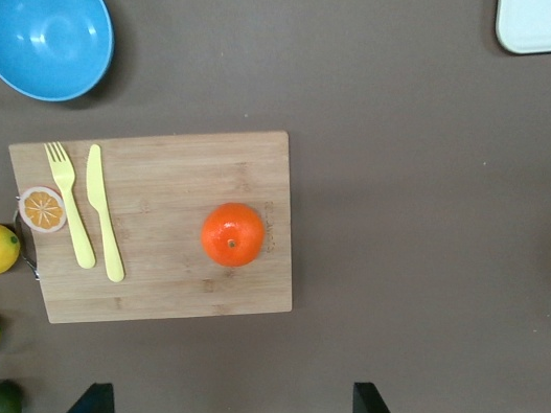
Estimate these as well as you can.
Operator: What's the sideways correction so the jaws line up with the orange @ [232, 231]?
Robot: left by 2.2 cm
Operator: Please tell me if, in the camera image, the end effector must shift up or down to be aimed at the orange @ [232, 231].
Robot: up
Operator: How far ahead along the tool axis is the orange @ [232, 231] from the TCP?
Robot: 29.7 cm
